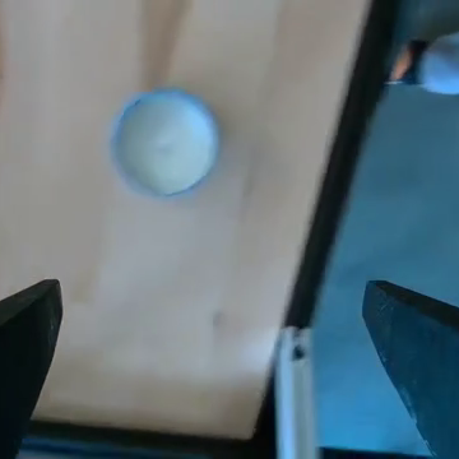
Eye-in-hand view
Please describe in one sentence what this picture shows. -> The picture shows a blurry view from above of a small round whitish object with a blue rim on a pale wooden surface with a dark edge, beside a blue area, with dark gripper fingers visible at both sides.
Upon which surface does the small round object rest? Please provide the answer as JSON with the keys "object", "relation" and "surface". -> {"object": "small round object", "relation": "on", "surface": "pale wooden surface"}
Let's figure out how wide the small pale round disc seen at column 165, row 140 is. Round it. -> 6cm
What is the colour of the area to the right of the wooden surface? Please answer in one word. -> Blue
